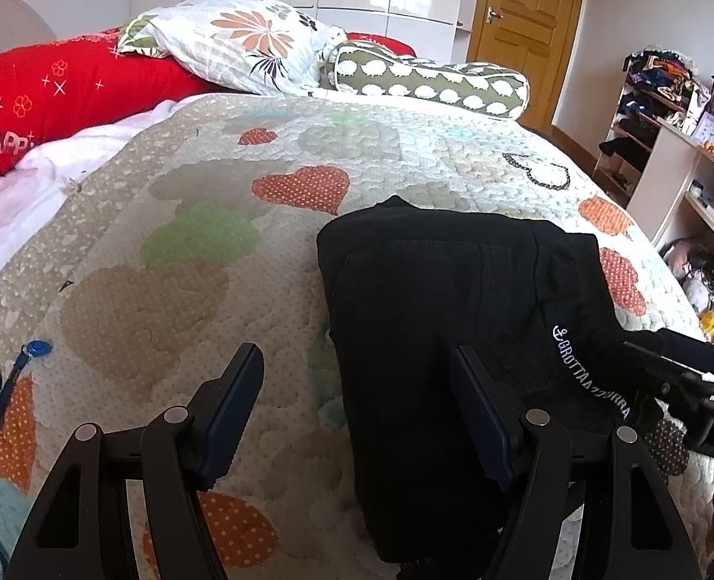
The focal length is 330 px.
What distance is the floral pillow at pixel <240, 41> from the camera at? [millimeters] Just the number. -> 442
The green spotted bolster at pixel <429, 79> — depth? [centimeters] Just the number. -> 52.2
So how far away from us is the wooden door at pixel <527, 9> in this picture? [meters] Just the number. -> 1.730
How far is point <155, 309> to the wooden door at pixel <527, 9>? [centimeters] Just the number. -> 317.0
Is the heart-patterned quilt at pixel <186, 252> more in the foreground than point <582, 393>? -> No
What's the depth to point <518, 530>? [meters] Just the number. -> 0.043
